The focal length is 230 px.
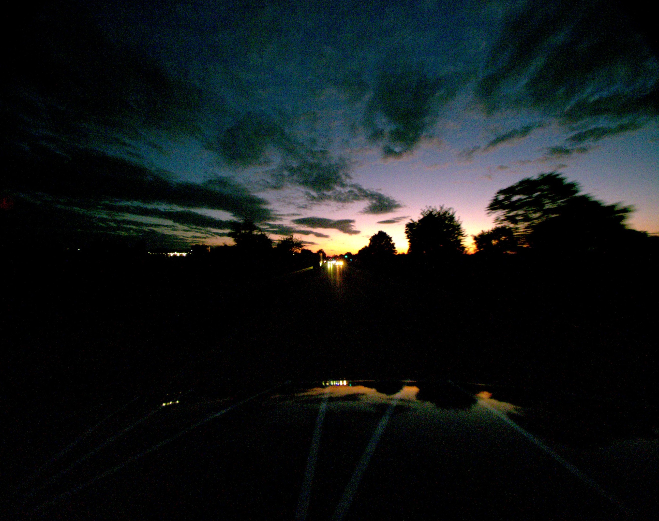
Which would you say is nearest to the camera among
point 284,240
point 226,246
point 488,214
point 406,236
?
point 488,214

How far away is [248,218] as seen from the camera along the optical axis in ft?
178

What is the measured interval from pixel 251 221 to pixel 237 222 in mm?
3313

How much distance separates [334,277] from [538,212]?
23031 millimetres

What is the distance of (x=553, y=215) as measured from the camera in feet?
67.7

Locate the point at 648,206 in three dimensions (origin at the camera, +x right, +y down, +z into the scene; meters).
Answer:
(19.30, -3.44, 14.05)

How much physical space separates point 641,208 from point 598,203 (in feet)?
22.2

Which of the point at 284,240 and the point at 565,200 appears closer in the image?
the point at 565,200

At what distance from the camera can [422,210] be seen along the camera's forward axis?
43445mm

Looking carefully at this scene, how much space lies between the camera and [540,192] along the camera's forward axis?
83.2 ft

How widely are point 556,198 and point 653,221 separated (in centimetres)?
869

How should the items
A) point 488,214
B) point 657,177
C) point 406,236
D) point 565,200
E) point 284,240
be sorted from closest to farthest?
point 657,177 → point 565,200 → point 488,214 → point 406,236 → point 284,240

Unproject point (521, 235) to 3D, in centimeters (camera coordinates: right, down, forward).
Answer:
(2014, -294, 2444)

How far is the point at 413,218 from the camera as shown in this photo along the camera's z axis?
51212 mm

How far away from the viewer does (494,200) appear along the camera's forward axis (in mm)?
27232

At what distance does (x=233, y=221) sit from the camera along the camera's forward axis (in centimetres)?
5339

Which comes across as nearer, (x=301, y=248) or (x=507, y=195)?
(x=507, y=195)

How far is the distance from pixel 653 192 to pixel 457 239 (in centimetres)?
2741

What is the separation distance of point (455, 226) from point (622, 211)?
25.4 m

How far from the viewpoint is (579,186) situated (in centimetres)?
2303

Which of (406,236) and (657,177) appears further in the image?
(406,236)

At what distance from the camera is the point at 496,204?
84.3ft

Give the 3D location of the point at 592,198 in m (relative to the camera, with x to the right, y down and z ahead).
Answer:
(23.77, -5.84, 21.04)
